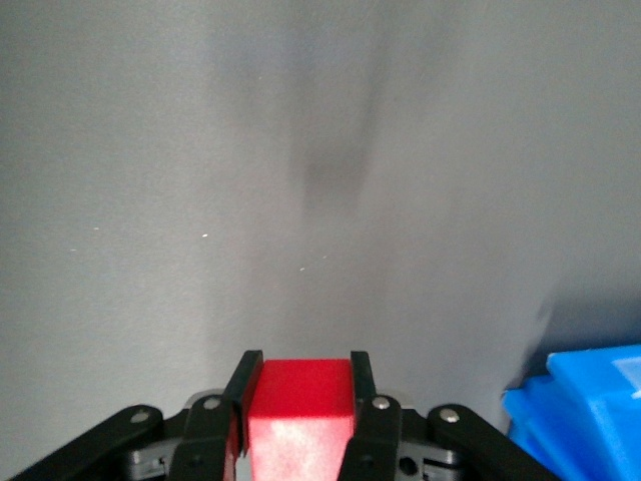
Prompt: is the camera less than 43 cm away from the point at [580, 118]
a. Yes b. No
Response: a

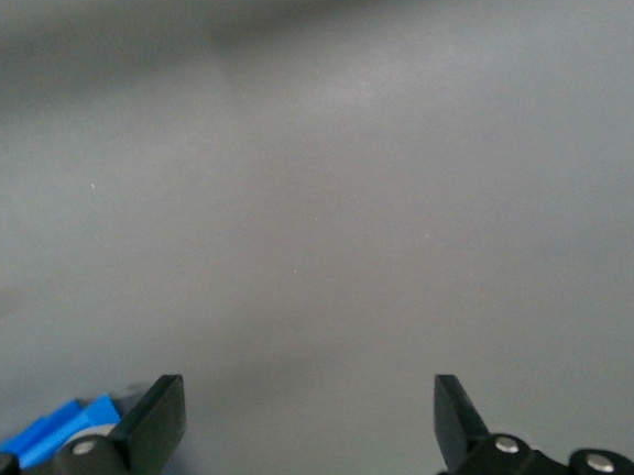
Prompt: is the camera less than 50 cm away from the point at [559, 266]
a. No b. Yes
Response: a

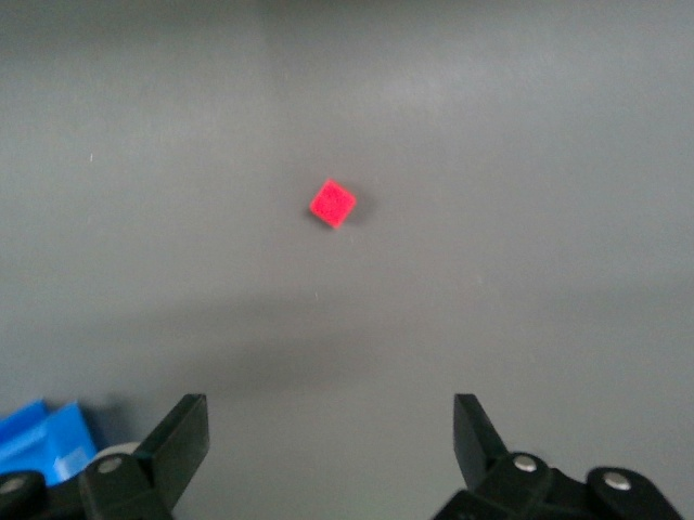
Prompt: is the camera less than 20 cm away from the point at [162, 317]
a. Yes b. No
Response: b

